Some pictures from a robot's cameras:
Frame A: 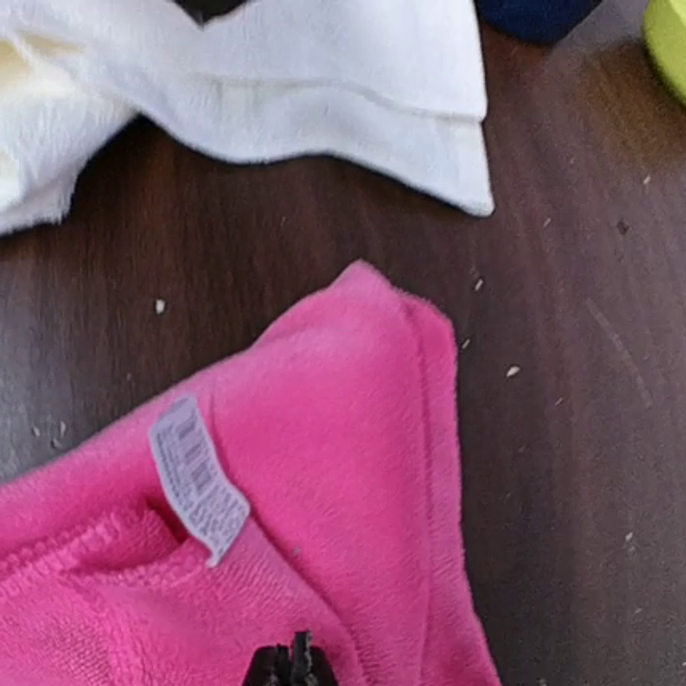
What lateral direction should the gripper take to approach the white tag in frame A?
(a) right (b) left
(b) left
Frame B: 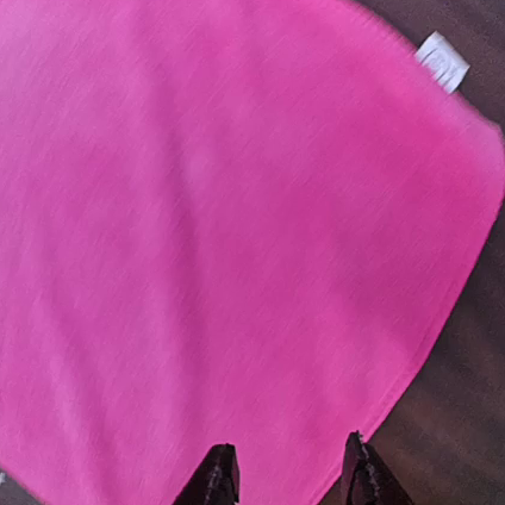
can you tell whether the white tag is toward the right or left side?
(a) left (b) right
(b) right
